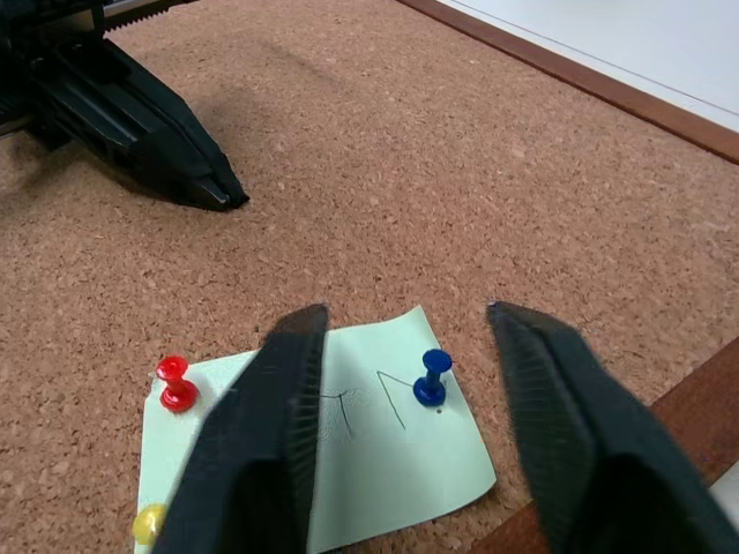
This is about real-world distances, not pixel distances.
The straight-line distance between the point at x=577, y=247 and the point at x=194, y=204 is 13.0 cm.
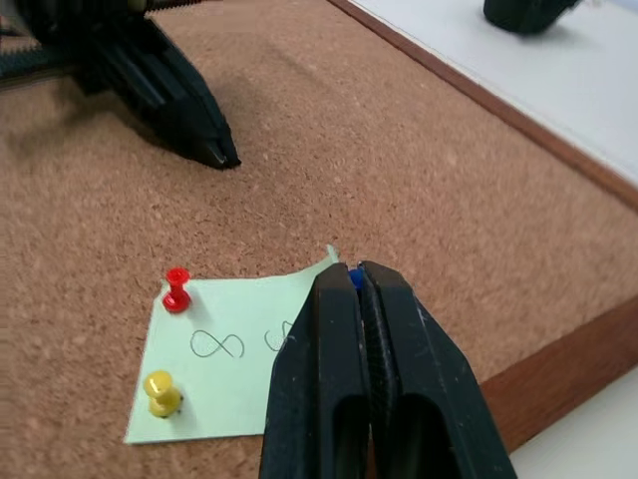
The straight-line distance between the point at x=543, y=239 and the point at x=499, y=161 is 5.6 cm.
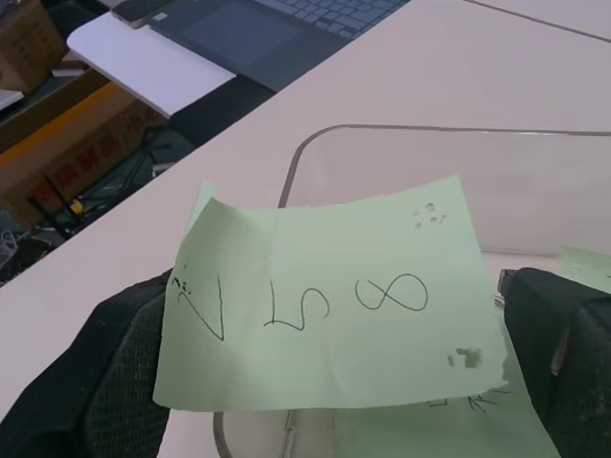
The straight-line distance between the point at x=100, y=57 and the point at x=211, y=112 is 20.7 cm.
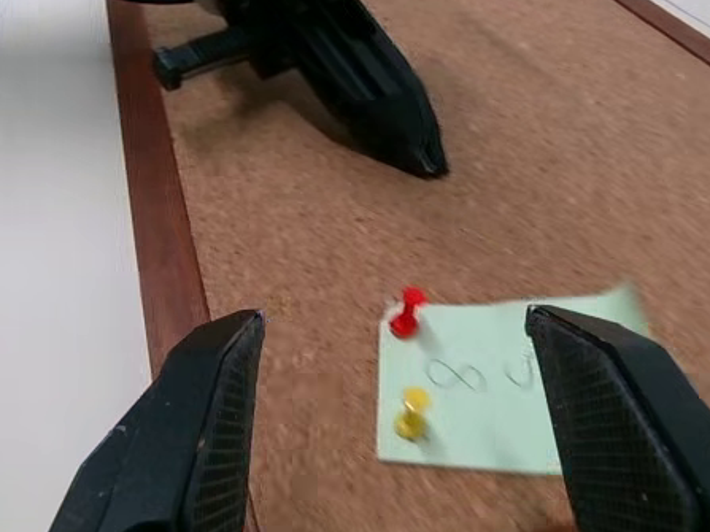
The straight-line distance between the point at x=123, y=173 and the point at x=288, y=234 is 7.2 cm.
